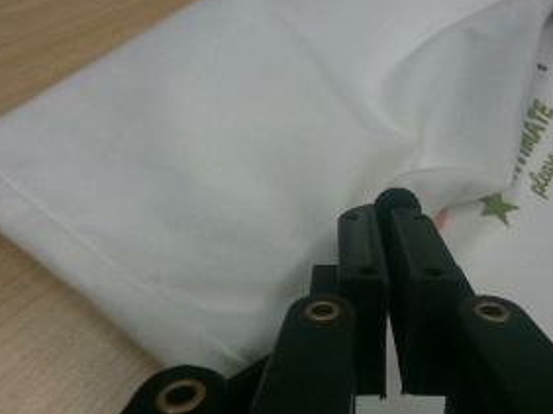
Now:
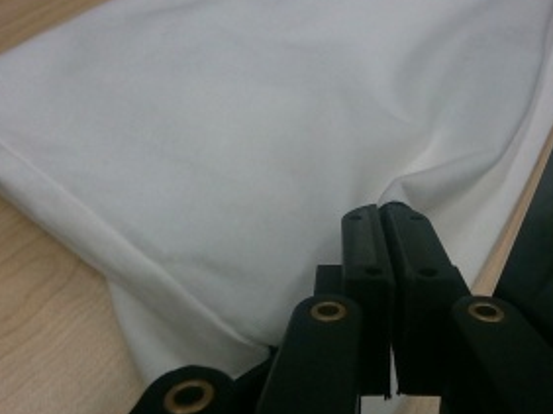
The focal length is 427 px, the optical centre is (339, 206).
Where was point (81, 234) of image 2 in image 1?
hidden
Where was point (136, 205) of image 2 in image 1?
hidden
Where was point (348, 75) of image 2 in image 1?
[496, 171]
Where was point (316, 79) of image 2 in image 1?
[463, 174]
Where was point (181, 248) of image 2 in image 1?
hidden
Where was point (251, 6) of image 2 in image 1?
[378, 78]
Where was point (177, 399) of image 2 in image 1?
on the gripper
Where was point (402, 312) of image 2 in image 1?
on the gripper
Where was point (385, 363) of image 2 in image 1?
on the gripper
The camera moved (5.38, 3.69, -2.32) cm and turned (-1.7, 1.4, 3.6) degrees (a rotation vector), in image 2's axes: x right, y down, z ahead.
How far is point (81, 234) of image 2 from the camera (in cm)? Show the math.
Same point in image 1: hidden, so can't triangulate
Depth by eye ~ 12.0 cm
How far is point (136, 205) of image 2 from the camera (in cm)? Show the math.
Same point in image 1: hidden, so can't triangulate
Depth by eye ~ 13.6 cm
